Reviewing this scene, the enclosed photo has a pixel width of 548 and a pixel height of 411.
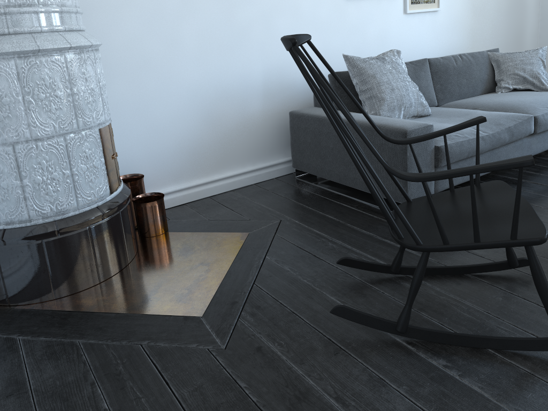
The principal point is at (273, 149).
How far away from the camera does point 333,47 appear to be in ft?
11.5

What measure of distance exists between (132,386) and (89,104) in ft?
3.74

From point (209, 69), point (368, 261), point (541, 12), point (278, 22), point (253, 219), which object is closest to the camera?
point (368, 261)

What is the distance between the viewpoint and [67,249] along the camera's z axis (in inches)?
77.6

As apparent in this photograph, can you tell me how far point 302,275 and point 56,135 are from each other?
1172 millimetres

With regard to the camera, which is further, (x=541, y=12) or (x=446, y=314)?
(x=541, y=12)

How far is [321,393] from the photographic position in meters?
1.36

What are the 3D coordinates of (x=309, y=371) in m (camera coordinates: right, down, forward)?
(0.11, 0.68, 1.45)

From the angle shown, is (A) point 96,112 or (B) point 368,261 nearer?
(B) point 368,261

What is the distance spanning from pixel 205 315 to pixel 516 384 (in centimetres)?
105

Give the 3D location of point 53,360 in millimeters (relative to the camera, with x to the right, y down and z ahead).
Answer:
(-747, 718, 1599)

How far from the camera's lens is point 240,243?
93.3 inches

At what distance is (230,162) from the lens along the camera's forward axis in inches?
125

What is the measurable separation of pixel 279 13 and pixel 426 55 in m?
1.58

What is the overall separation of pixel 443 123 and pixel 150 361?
217 cm

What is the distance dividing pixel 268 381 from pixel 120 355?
1.75 feet

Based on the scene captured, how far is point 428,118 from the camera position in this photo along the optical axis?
3.09m

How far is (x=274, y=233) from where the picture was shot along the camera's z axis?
2.46 metres

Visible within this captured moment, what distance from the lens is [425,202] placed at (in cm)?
179

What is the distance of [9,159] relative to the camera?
1840 mm

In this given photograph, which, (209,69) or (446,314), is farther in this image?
(209,69)

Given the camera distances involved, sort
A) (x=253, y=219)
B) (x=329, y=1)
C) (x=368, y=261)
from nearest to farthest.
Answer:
(x=368, y=261)
(x=253, y=219)
(x=329, y=1)

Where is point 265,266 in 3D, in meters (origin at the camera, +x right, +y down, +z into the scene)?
(-0.04, 0.53, 2.12)
